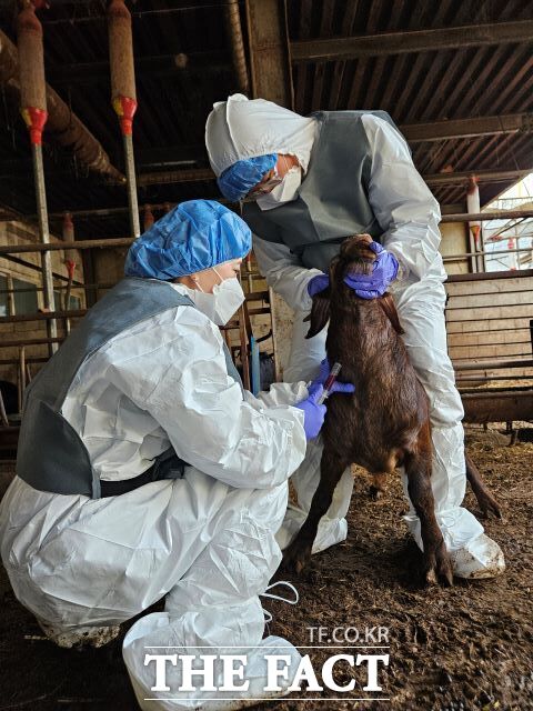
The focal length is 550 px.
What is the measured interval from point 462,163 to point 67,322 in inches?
374

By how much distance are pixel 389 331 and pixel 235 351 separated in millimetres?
5448

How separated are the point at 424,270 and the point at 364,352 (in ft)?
1.56

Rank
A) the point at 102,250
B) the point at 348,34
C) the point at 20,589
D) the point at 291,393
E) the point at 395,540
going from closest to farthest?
1. the point at 20,589
2. the point at 291,393
3. the point at 395,540
4. the point at 348,34
5. the point at 102,250

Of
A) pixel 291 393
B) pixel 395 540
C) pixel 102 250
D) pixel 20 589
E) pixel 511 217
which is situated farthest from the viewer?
pixel 102 250

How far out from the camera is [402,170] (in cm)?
250

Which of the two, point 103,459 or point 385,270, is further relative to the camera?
point 385,270

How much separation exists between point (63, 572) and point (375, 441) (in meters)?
1.29

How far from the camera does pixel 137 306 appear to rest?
5.32ft

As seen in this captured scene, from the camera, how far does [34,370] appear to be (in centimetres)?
994

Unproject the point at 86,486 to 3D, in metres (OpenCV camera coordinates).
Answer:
(-0.52, 0.38, 1.60)

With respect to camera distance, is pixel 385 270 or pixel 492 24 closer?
pixel 385 270

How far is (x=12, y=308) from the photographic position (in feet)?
32.7

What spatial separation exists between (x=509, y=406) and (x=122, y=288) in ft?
10.7

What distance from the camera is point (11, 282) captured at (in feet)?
34.9

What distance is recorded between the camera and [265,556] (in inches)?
67.3

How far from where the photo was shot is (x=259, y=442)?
1.62 meters

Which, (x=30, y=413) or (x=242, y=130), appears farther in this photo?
(x=242, y=130)

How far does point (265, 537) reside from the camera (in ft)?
5.67

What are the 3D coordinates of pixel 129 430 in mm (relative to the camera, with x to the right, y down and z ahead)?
(-406, 222, 1639)

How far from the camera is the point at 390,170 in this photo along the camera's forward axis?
252cm

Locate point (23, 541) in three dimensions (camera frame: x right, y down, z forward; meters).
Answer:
(-0.67, 0.52, 1.54)

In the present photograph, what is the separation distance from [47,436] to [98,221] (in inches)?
476
